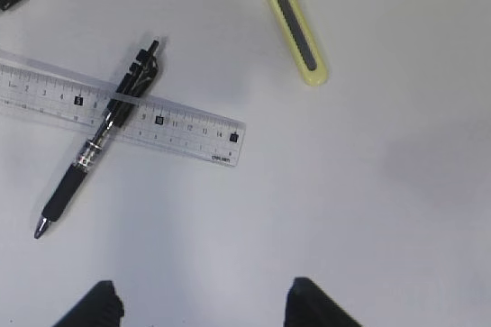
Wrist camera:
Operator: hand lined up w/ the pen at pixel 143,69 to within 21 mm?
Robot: nope
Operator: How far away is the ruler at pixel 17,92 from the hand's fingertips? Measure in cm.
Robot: 20.3 cm
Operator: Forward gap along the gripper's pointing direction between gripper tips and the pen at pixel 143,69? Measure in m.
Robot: 0.184 m
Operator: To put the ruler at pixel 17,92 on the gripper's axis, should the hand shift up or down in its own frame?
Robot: up
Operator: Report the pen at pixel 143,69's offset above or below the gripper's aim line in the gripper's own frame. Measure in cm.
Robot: up 3.3 cm
